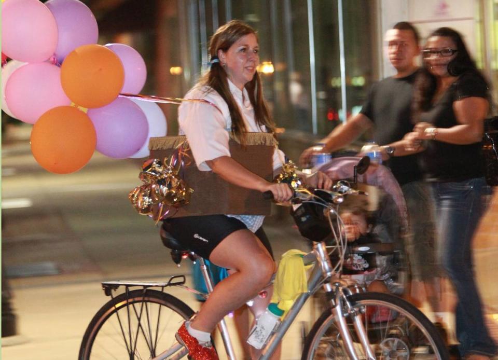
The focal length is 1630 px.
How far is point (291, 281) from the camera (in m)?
6.95
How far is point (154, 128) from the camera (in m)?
8.70
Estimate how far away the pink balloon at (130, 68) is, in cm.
875.8
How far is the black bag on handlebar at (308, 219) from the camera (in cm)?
693.4
